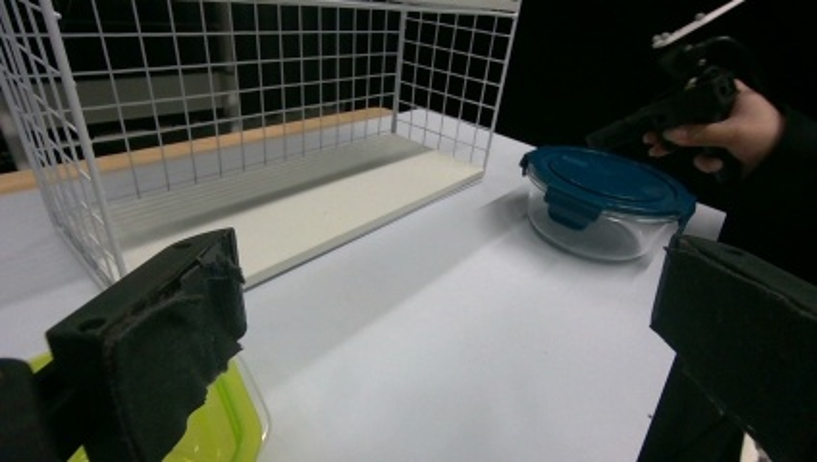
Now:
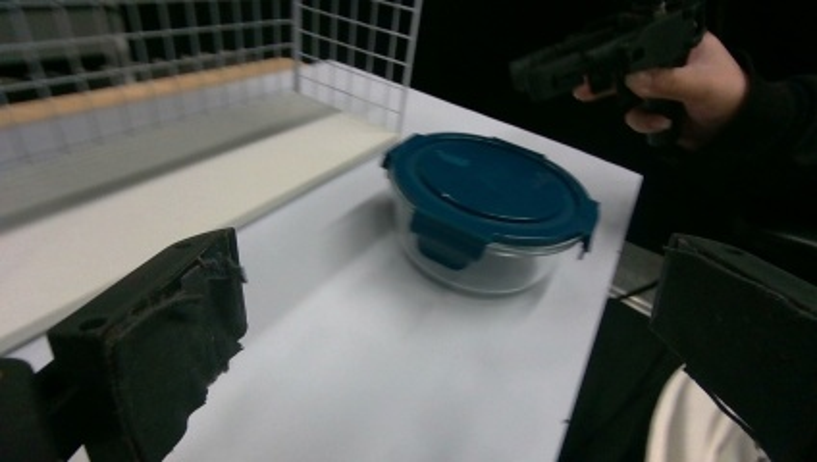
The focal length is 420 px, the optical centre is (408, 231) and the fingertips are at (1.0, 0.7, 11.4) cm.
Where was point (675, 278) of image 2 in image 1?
[733, 221]
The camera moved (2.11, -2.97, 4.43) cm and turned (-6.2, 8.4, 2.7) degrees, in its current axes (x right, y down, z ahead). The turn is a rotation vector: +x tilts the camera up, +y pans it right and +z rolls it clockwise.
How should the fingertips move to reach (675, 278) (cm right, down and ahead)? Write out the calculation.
Match in image 1: (733, 221)
Lens distortion: small
Corrected for the turn = (733, 221) rotated by (6.2, -8.4, -2.7) degrees = (645, 166)
Parallax in y = 166 − 278 = -112 px
Pixels from centre = 166 − 231 = -65 px
Depth = (focal length × move down − pixels from centre × move ahead) / parallax = (420 × (-2.97) − (-65) × 4.43) / (-112) = (-1247.4 − (-287.95)) / (-112) = -959.45 / (-112) = 8.6 cm
Right of the camera = (x − centre x) × depth / focal length = (675 − 408) × 8.6 / 420 = 5.5 cm
Down from the camera = (y − centre y) × depth / focal length = (278 − 231) × 8.6 / 420 = 1.0 cm
Offset = (right, down, depth) − fingertips = (5.5, 1.0, 8.6) − (1.0, 0.7, 11.4) = (4.5, 0.3, -2.8) cm
Between the fingers? maybe
